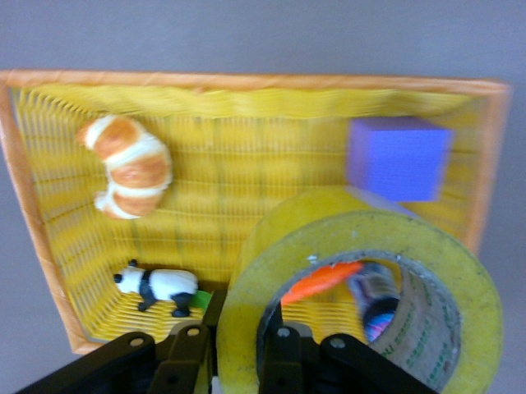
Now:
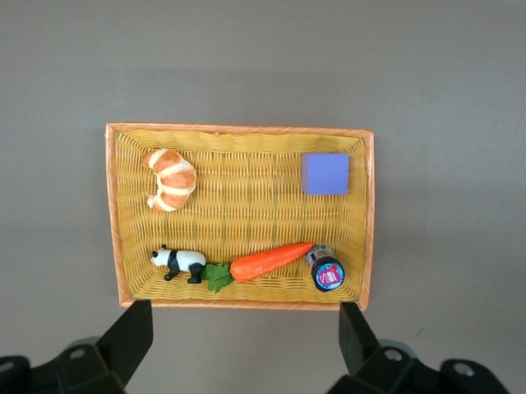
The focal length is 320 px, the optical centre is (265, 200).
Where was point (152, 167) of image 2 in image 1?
[92, 149]
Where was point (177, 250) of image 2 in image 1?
[153, 270]
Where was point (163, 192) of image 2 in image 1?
[115, 192]
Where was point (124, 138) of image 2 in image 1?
[32, 98]
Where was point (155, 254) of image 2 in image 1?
[119, 279]
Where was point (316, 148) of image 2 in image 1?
[383, 111]
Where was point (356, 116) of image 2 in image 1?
[461, 45]
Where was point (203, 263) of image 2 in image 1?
[191, 289]
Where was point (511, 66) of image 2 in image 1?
out of view
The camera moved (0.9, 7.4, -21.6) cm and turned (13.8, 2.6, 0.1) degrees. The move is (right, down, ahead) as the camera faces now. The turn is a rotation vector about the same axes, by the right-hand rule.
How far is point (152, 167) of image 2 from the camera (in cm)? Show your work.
Match in image 1: (92, 149)
Lens distortion: small
With the camera's turn undone = (92, 149) rotated by (-13.8, -2.6, -0.1) degrees = (74, 227)
Parallax in x = 74 - 152 = -78 px
Pixels from centre = 74 - 265 = -191 px
Depth = (focal length × move right - pixels from centre × move ahead) / parallax = (320 × 0.9 - (-191) × (-21.6)) / (-78) = (288 - 4125.6) / (-78) = -3837.6 / (-78) = 49.2 cm
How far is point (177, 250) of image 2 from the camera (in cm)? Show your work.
Match in image 1: (153, 270)
Lens distortion: small
With the camera's turn undone = (153, 270) rotated by (-13.8, -2.6, -0.1) degrees = (126, 359)
Parallax in y = 359 - 250 = 109 px
Pixels from centre = 359 - 200 = 159 px
Depth = (focal length × move down - pixels from centre × move ahead) / parallax = (320 × 7.4 - 159 × (-21.6)) / 109 = (2368 - (-3434.4)) / 109 = 5802.4 / 109 = 53.2 cm
